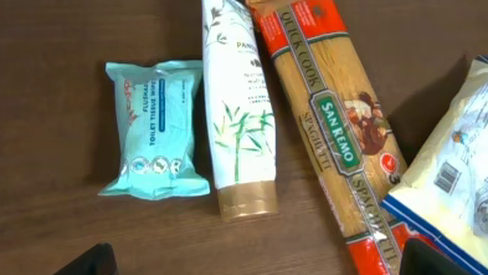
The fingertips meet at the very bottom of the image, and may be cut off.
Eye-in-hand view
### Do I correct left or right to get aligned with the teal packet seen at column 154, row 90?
left

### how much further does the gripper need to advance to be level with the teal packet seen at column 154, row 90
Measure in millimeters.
242

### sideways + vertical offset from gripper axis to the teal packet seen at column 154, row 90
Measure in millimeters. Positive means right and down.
-89, 53

